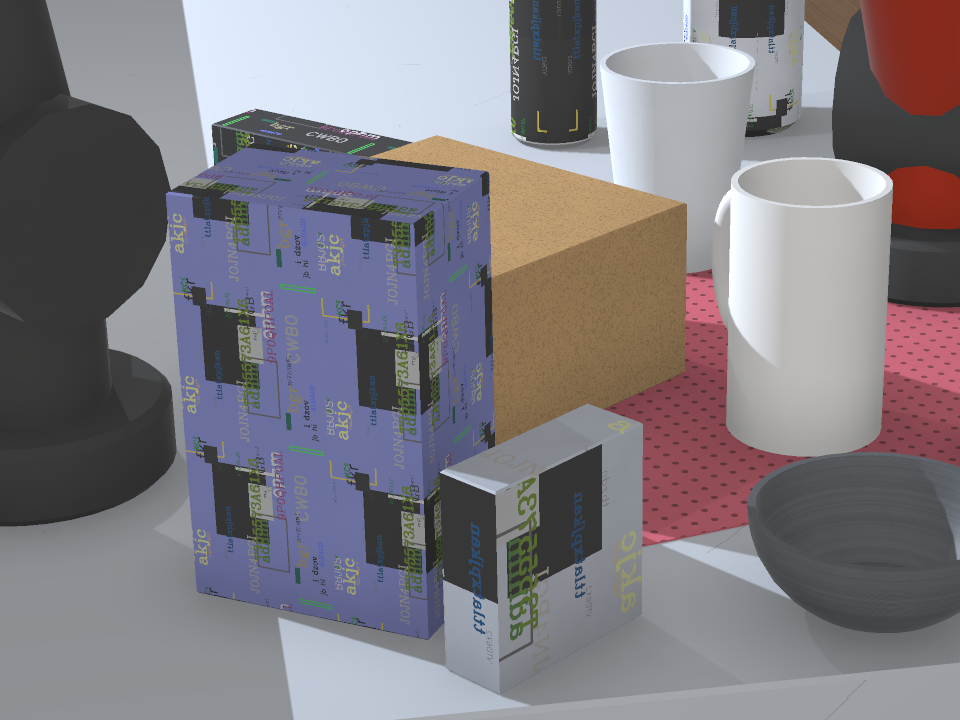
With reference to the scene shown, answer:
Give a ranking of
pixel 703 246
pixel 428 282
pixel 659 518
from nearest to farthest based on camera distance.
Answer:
1. pixel 428 282
2. pixel 659 518
3. pixel 703 246

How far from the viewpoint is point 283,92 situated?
5.117 ft

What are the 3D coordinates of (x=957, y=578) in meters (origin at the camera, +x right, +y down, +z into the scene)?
(0.172, 0.079, 0.838)

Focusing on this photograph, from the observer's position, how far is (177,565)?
93.6cm

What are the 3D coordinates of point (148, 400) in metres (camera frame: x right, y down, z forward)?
(-0.143, 0.017, 1.002)

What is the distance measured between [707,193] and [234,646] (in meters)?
0.438

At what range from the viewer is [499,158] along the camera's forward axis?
3.731 feet

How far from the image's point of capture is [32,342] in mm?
965

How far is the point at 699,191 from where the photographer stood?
3.950ft

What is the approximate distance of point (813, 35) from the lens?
166.4cm

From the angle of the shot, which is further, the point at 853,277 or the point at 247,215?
the point at 853,277

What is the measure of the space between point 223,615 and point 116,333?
0.305 meters

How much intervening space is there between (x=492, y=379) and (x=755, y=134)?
1.937 ft

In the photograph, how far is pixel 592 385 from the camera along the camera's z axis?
3.458ft

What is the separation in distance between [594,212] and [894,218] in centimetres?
20.3

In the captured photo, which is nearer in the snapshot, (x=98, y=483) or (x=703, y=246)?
(x=98, y=483)

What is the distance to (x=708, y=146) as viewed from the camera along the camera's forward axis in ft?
3.914
